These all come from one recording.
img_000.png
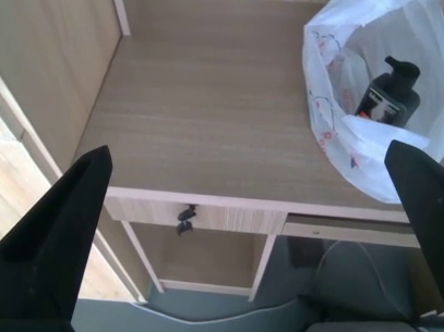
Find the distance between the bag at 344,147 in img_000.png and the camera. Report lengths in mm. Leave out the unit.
485
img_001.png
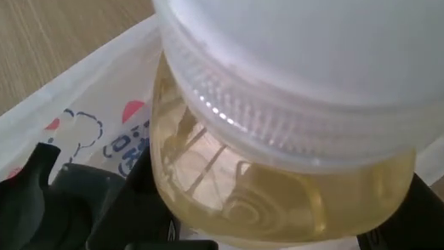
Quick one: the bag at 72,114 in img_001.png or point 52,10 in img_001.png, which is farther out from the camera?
point 52,10 in img_001.png
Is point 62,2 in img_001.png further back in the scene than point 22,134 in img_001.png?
yes
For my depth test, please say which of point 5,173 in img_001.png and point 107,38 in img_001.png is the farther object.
point 107,38 in img_001.png
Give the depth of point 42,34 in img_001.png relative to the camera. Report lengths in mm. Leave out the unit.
347
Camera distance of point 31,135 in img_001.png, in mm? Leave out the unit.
181
